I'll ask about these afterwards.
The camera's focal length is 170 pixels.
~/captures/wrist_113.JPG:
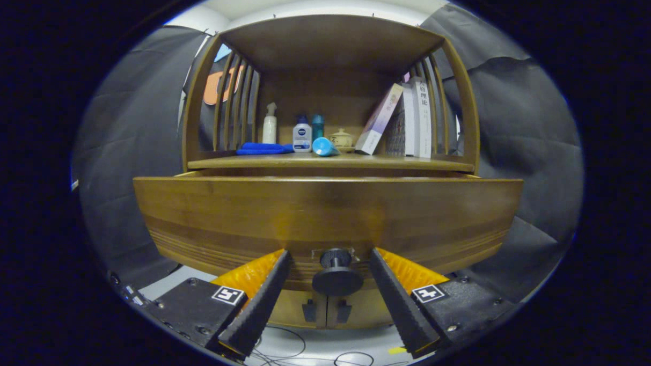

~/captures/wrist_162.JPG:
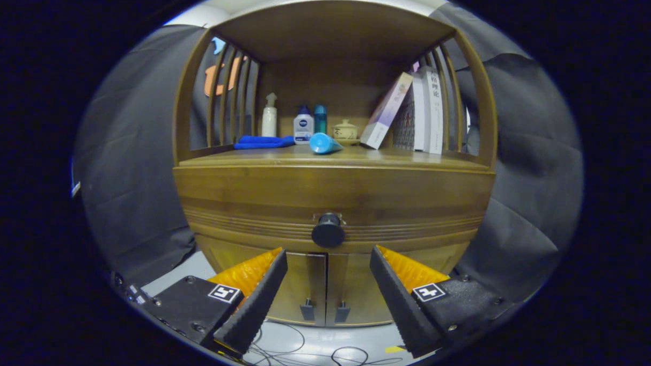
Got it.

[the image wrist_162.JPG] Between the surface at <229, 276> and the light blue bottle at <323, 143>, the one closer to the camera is the surface at <229, 276>.
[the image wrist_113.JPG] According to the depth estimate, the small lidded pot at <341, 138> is 47.9cm from the camera.
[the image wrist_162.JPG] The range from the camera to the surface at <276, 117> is 49.2cm.
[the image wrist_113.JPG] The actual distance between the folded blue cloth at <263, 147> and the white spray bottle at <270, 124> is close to 14.1cm.
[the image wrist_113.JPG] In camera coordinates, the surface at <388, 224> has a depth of 14.3cm.
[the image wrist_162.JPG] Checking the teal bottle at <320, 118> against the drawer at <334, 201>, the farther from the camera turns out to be the teal bottle.
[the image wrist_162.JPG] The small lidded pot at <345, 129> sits 43.9cm from the camera.
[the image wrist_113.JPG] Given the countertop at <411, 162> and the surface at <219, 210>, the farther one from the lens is the countertop at <411, 162>.
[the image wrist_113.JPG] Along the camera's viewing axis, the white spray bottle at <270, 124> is 51.3cm out.
